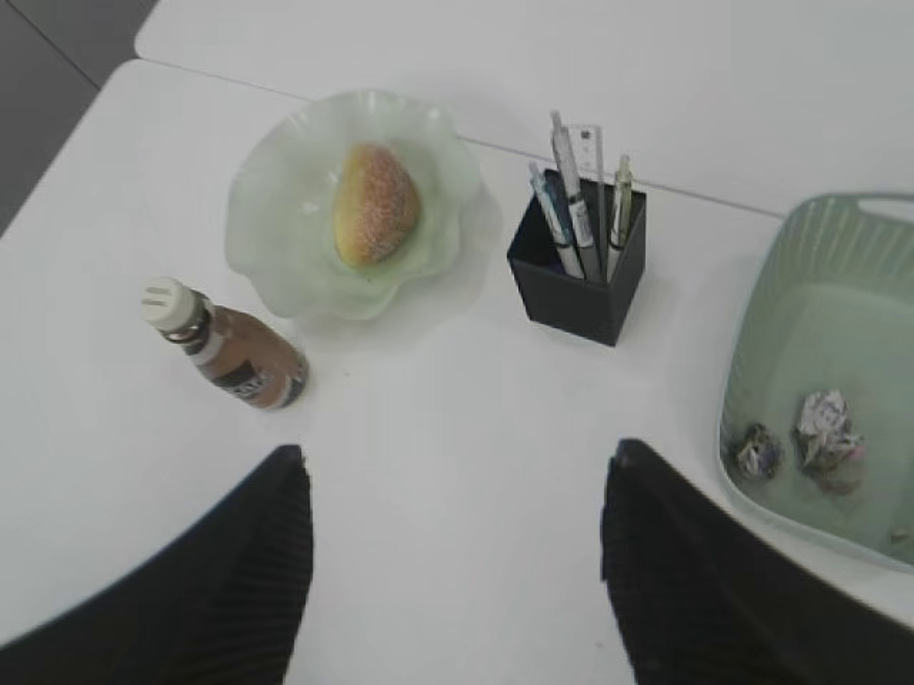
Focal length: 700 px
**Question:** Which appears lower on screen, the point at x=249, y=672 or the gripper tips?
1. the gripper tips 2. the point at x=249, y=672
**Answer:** 2. the point at x=249, y=672

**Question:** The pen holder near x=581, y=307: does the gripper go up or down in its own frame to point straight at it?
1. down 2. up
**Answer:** 1. down

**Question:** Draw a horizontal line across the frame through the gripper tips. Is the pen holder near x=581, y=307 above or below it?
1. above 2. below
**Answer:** 1. above

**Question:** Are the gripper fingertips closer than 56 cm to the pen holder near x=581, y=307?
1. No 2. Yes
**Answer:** 2. Yes

